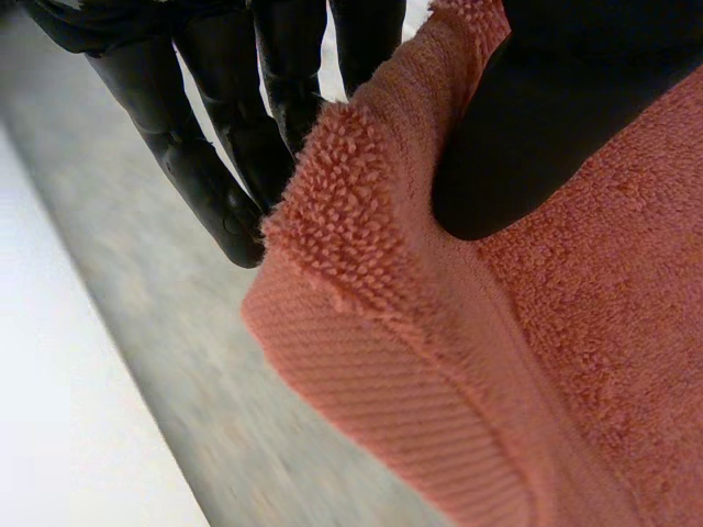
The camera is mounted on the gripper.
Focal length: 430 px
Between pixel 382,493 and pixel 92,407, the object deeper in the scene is pixel 92,407.
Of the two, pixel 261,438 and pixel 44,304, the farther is pixel 44,304.
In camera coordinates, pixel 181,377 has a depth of 70.3 centimeters.
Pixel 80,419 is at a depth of 65.6 centimeters.
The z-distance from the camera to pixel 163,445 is 68.0 centimeters.
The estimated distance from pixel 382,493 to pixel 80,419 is 47.6 centimeters.
